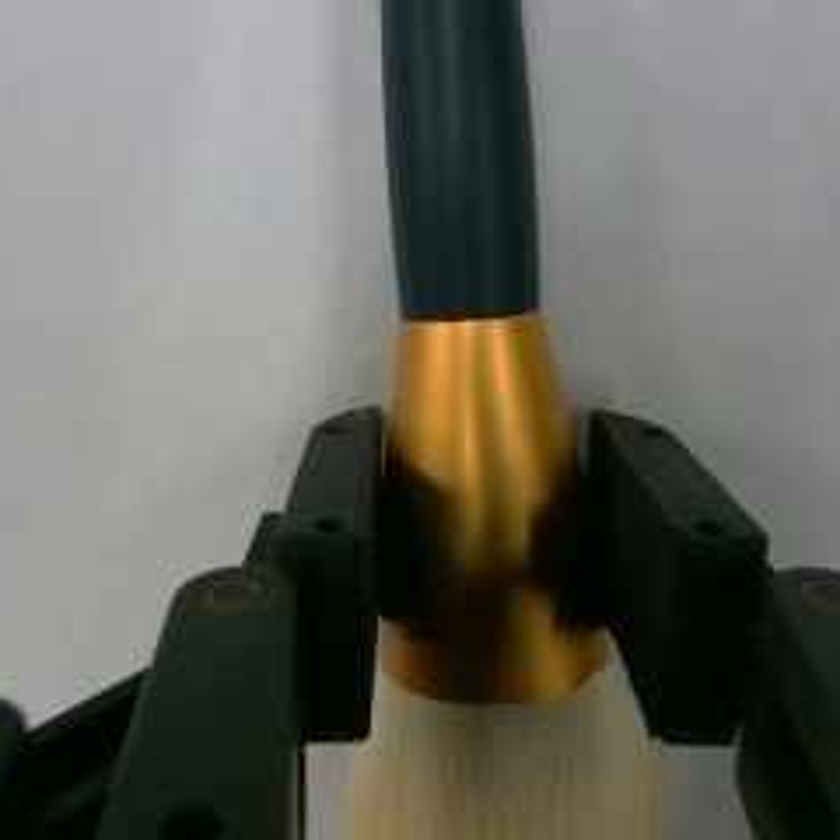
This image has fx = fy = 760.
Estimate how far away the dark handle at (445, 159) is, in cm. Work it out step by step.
Actual size ≈ 1.6 cm
Edge pixels: (386, 162), (533, 155)
Size in the image = √((533 − 386)² + (162 − 155)²) = 147 px
Distance = focal length × actual size / size in the image = 760 × 1.6 / 147 = 8.3 cm
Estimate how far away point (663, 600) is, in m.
0.072
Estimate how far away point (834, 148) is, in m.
0.093
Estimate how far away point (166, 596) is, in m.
0.113
